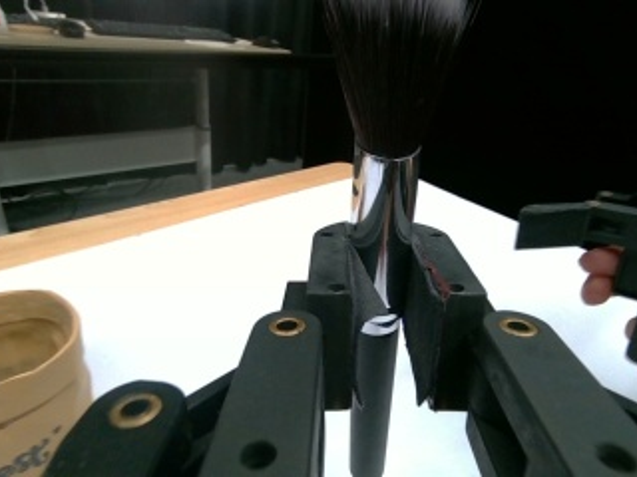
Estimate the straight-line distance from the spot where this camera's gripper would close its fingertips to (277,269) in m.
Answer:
0.29

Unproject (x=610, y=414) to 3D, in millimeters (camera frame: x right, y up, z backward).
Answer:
(36, -22, -51)

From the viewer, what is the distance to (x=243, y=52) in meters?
1.31

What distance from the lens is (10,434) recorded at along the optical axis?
18.1 cm

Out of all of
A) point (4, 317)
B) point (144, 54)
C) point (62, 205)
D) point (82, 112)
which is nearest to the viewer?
point (4, 317)

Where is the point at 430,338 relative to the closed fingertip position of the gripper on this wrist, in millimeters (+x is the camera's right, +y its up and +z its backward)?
(7, -11, 32)

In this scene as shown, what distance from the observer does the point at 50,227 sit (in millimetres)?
460

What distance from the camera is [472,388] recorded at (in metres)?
0.08

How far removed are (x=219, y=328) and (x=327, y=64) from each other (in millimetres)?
1315

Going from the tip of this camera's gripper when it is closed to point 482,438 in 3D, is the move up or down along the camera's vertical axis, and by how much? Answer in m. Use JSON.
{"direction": "down", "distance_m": 0.026}

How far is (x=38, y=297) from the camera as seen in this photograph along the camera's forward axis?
0.22m

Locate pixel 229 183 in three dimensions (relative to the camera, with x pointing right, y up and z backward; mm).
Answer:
(-490, 306, -2429)

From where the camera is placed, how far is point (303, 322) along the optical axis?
7.2 centimetres

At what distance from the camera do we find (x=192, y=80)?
1.76 metres

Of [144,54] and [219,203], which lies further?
[144,54]

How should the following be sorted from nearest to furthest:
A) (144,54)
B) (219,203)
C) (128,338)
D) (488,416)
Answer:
(488,416) < (128,338) < (219,203) < (144,54)

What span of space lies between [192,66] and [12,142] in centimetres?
73.9

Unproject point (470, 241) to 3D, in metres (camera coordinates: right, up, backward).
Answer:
(0.172, -0.003, -0.482)

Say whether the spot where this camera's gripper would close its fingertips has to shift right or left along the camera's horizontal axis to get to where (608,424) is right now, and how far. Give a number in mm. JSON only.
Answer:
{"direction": "right", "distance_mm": 20}

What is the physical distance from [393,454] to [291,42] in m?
2.43

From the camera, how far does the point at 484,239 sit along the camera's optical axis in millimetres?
489

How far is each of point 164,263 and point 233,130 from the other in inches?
81.58

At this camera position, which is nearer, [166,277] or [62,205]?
[166,277]

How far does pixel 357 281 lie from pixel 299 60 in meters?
1.45

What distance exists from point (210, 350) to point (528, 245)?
216 mm

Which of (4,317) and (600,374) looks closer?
(4,317)

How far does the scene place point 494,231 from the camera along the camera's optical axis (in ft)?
1.69
